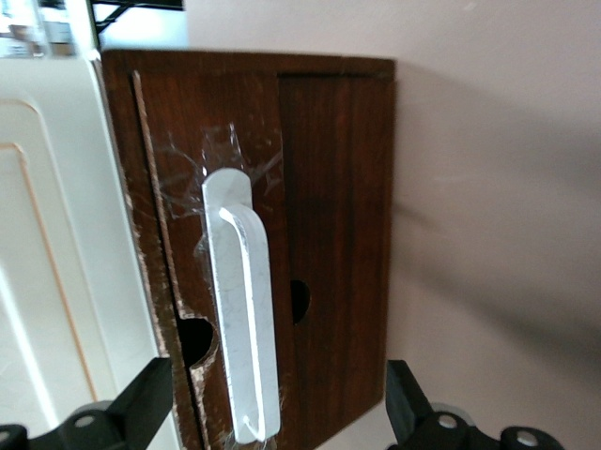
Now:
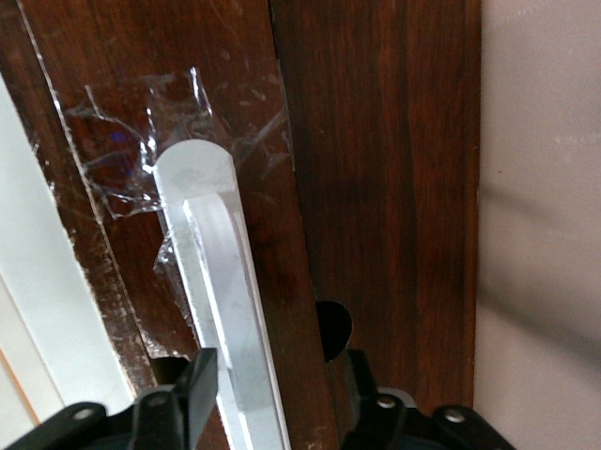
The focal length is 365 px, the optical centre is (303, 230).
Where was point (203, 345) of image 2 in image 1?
[219, 309]
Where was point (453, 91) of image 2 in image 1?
[378, 142]
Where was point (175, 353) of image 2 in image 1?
[199, 315]
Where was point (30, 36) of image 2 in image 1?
[139, 100]
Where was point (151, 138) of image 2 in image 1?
[203, 166]
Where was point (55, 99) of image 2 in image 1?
[149, 140]
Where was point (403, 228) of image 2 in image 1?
[345, 230]
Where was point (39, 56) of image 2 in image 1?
[144, 113]
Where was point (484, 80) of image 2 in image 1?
[396, 135]
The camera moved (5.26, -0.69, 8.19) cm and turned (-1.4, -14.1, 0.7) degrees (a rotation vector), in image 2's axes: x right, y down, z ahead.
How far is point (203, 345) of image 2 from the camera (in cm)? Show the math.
Match in image 1: (219, 309)
Lens distortion: small
With the camera's turn undone = (219, 309) rotated by (1.4, 14.1, -0.7) degrees = (311, 298)
Disparity in x = 311 - 203 = 108 px
Pixels from centre = 311 - 303 = 8 px
Depth = (focal length · move right - pixels from centre · move ahead) / disparity = (365 · 5.26 - 8 · 8.19) / 108 = (1919.9 - 65.52) / 108 = 1854.38 / 108 = 17.2 cm
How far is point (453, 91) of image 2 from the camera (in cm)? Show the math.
Match in image 1: (378, 142)
Lens distortion: small
With the camera's turn undone = (378, 142) rotated by (1.4, 14.1, -0.7) degrees = (478, 123)
Disparity in y = 123 - 91 = 32 px
Pixels from centre = 123 - 230 = -107 px
Depth = (focal length · move down - pixels from centre · move ahead) / disparity = (365 · (-0.69) - (-107) · 8.19) / 32 = (-251.85 - (-876.33)) / 32 = 624.48 / 32 = 19.5 cm
